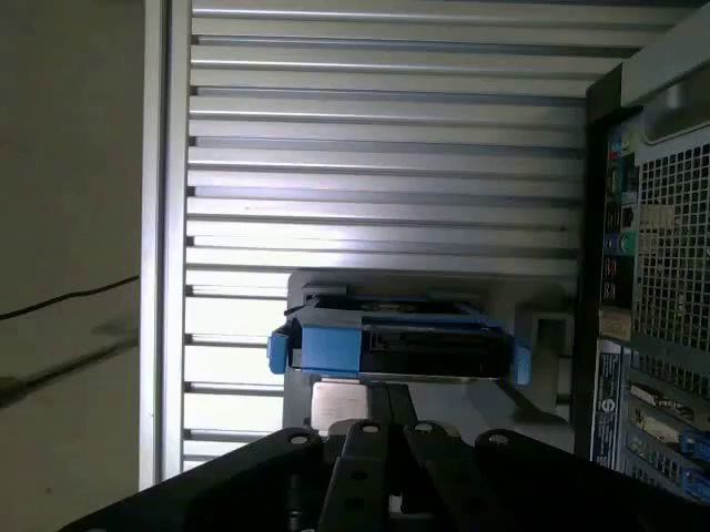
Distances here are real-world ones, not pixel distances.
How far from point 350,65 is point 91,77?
112.1cm

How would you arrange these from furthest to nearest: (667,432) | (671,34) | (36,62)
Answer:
(36,62) > (667,432) > (671,34)

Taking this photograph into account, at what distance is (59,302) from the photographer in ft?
3.835

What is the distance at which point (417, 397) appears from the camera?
34.2 centimetres

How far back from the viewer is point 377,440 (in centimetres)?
11.4

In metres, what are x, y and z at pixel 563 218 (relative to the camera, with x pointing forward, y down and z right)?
(0.342, -0.041, 0.162)

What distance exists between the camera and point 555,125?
33.9cm

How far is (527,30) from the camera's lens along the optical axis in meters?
0.338

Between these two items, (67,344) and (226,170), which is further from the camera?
(67,344)

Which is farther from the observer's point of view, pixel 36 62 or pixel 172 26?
pixel 36 62

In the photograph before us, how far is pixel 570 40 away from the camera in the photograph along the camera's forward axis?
0.337 metres

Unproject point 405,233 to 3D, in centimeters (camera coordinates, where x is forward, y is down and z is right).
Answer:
(34.5, -3.0, 3.9)

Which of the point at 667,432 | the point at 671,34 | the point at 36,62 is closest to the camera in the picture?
the point at 671,34

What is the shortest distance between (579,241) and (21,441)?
4.784ft

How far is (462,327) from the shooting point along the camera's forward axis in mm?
214

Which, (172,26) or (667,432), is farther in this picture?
(172,26)

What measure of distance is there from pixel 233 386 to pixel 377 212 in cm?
18.1

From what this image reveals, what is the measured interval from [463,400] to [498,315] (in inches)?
2.85

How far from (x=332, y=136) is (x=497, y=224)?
0.147 m

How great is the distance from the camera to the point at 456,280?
34.4 cm

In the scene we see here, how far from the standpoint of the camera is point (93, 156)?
1.153m

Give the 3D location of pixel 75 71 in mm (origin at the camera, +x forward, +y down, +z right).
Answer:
(1149, -530, -742)

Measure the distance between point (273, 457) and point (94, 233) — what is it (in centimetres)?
126.0
